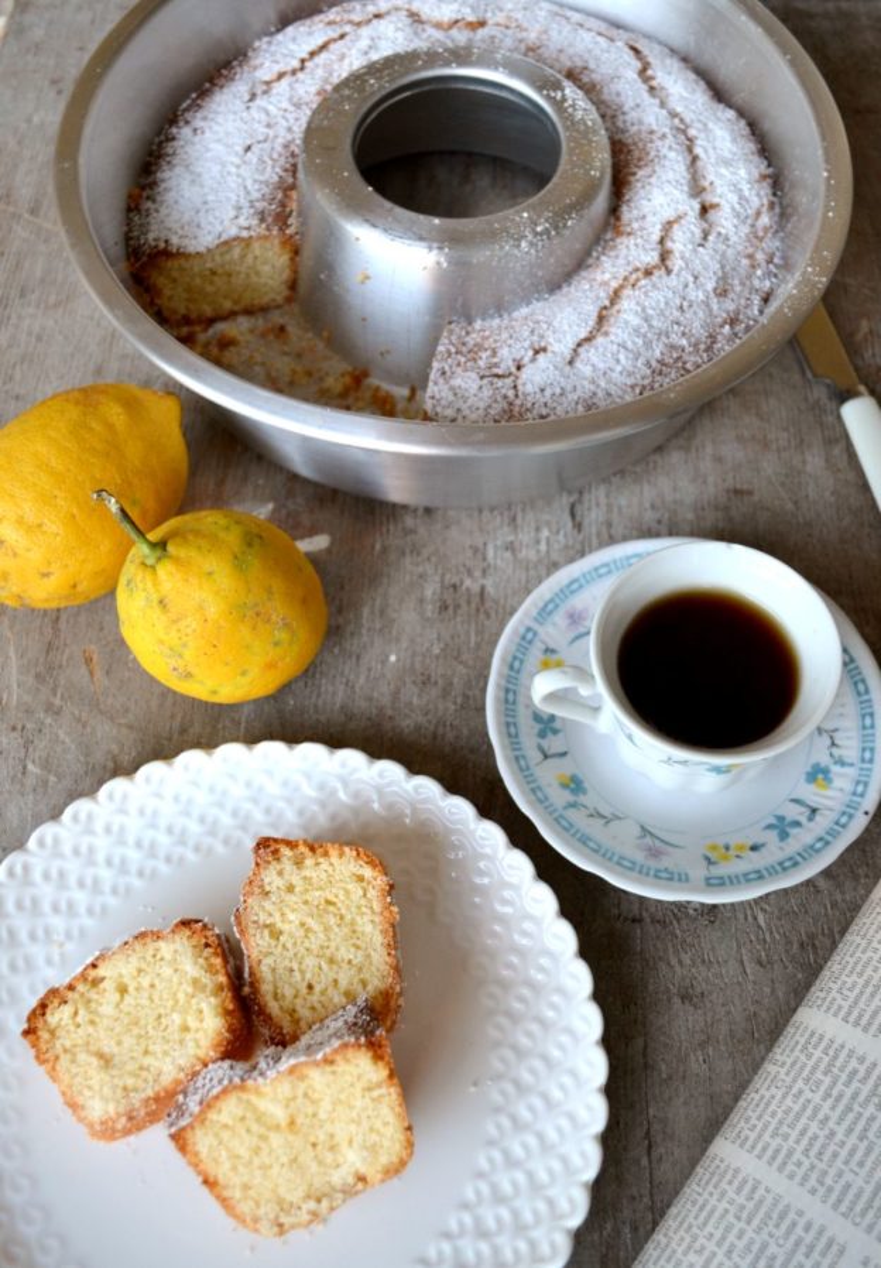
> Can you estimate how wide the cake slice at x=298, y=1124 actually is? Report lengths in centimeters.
Best guess: 5.9 centimeters.
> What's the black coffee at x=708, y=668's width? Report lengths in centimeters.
The black coffee at x=708, y=668: about 5.4 centimeters.
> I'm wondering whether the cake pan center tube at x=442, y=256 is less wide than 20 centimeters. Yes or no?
Yes
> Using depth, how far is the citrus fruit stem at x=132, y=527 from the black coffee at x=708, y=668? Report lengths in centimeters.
17.6 centimeters
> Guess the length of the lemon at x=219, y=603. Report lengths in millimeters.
That's around 81 millimeters.
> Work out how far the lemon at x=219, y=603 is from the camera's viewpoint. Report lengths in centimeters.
It's 53.0 centimeters away.
